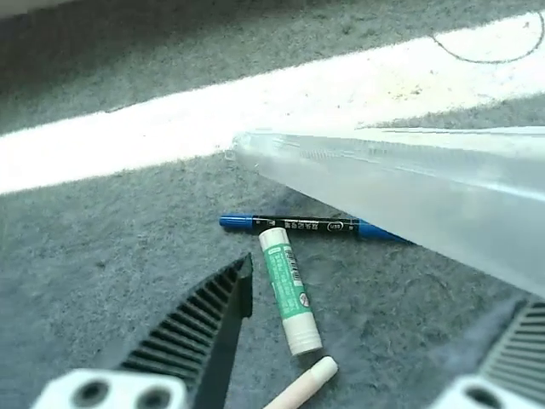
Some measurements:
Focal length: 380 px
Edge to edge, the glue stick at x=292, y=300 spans 0.8 inches.
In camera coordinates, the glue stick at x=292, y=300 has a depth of 9.9 inches.
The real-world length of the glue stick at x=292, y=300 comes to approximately 3.3 inches.
